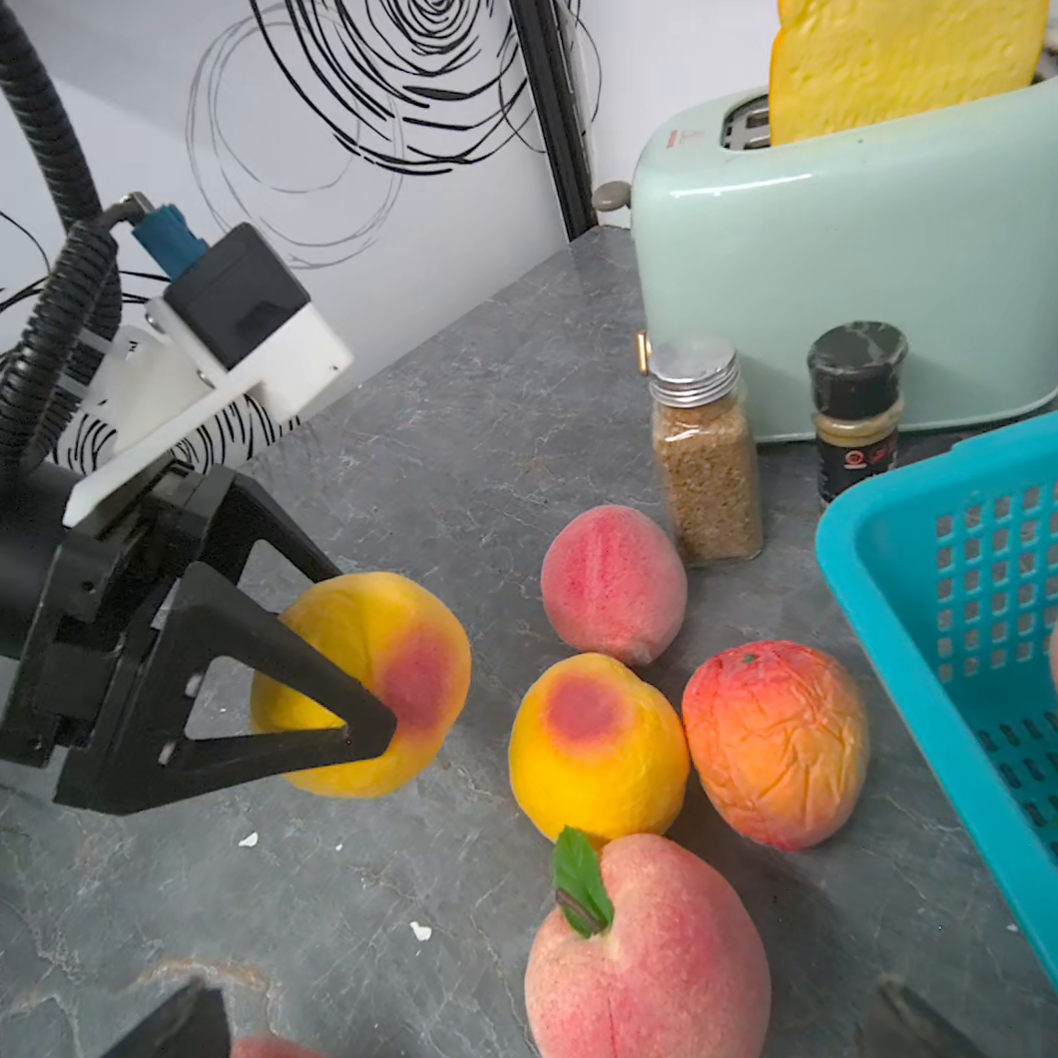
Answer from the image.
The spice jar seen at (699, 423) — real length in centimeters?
11.5 cm
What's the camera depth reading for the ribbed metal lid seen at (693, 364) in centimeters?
31.7 cm
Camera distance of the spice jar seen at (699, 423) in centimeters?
32.7 cm
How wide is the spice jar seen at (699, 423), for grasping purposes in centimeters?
4.7 cm
